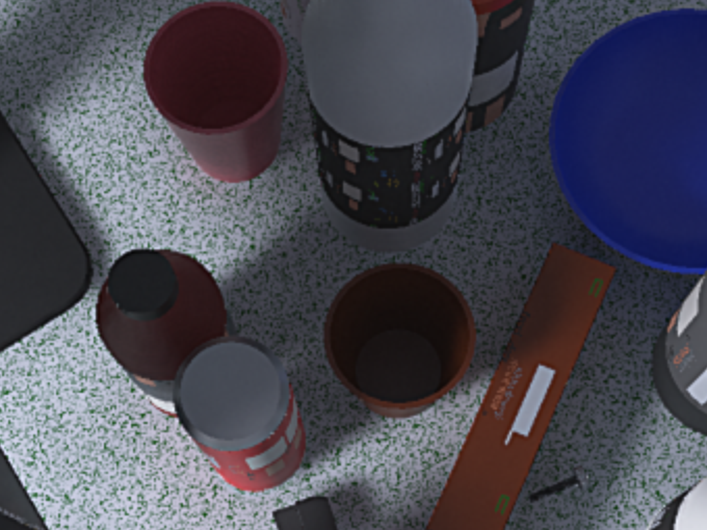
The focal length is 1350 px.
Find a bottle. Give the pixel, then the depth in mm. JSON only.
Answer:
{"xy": [159, 316], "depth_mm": 597}

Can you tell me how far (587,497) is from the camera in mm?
713

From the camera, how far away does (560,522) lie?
2.328 ft

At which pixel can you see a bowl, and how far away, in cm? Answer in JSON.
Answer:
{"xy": [685, 131], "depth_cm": 77.1}

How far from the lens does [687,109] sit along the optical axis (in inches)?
30.50

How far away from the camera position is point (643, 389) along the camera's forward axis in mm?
730

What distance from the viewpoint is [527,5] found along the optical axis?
2.174 ft

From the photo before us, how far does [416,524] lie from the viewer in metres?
0.711

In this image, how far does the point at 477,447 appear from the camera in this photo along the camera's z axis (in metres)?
0.676
